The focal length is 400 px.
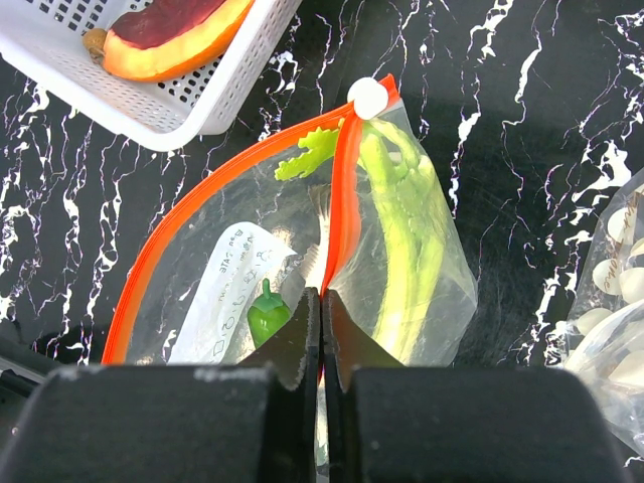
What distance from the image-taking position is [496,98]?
350 mm

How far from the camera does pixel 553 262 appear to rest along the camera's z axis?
338 mm

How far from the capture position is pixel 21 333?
46.4 cm

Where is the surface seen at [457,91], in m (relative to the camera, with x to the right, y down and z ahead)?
(0.120, -0.141, 0.357)

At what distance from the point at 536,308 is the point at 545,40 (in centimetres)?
23.4

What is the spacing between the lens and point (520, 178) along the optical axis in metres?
0.345

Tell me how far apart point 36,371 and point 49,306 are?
0.079 metres

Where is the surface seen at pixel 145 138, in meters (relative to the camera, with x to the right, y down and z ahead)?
(-0.142, -0.085, 0.309)

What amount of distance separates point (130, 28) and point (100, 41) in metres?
0.044

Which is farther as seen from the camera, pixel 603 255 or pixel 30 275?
pixel 30 275

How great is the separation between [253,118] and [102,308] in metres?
0.270

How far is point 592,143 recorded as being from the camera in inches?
13.08

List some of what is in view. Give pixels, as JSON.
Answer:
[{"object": "leek", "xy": [403, 231]}, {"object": "white label", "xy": [233, 287]}, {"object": "red-orange zipper", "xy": [342, 192]}, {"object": "white slider", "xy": [367, 98]}, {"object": "small green pepper", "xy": [267, 315]}]

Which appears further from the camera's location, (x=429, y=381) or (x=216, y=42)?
(x=216, y=42)

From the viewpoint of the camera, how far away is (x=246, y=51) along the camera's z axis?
0.295m

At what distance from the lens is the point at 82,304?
0.446 meters

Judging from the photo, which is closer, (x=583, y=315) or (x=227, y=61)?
(x=227, y=61)

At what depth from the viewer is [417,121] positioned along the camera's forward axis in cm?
36.5
